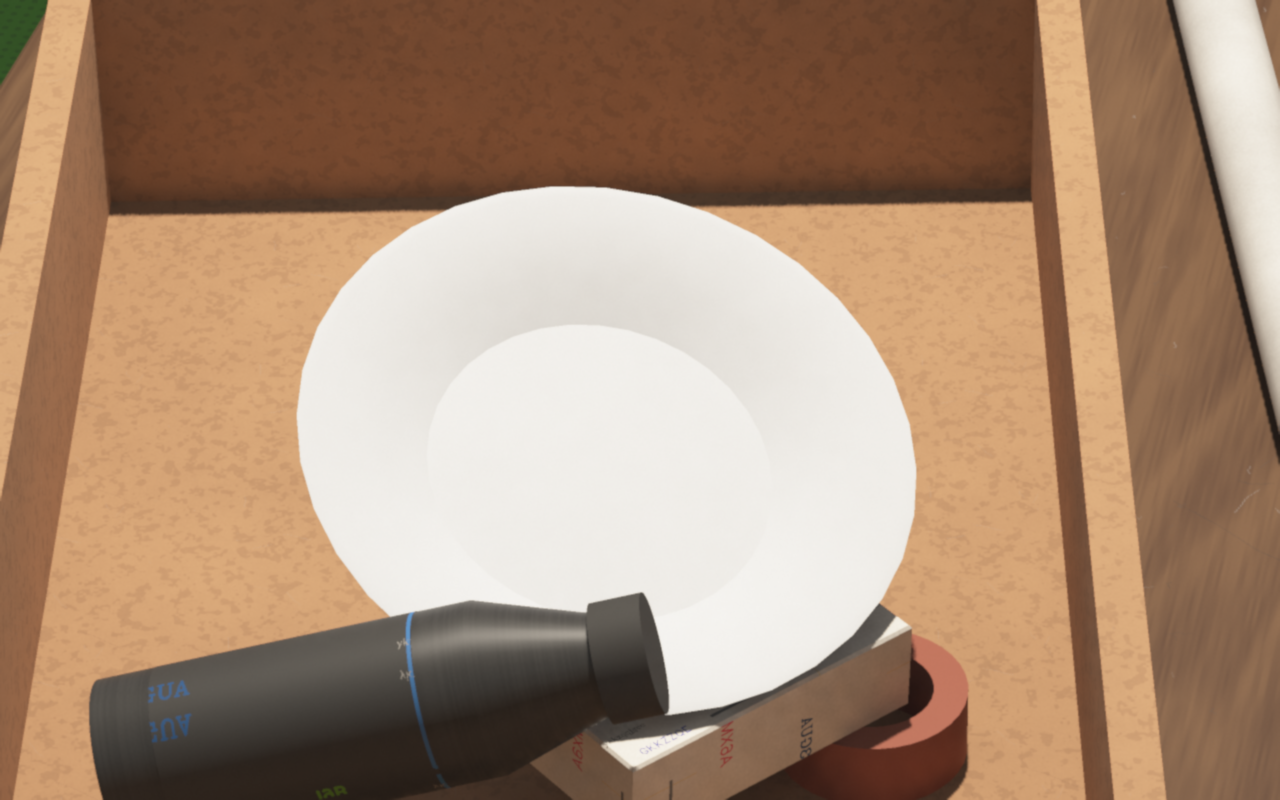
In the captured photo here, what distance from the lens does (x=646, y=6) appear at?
1562 millimetres

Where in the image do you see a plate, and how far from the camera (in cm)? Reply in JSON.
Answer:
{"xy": [611, 431], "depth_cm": 137.7}

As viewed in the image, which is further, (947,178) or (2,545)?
(947,178)

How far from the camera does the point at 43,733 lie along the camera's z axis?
1399mm

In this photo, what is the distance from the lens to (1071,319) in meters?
1.416

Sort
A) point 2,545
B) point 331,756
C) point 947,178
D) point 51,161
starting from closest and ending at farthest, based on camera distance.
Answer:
point 331,756 < point 2,545 < point 51,161 < point 947,178

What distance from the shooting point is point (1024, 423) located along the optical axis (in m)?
1.501

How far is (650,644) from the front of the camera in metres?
1.282

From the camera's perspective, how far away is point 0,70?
3235 mm

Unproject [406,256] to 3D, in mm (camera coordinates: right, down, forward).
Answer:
(-60, -37, 1380)

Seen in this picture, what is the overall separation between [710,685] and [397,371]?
0.390 feet

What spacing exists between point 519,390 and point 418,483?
4.2 cm

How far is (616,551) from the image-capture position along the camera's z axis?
4.450 feet

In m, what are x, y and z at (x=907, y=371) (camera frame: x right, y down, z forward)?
(0.076, -0.008, 1.523)

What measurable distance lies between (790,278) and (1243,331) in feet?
0.641

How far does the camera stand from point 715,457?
4.521 ft

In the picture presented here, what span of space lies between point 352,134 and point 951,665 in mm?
303

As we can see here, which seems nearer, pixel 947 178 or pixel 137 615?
pixel 137 615
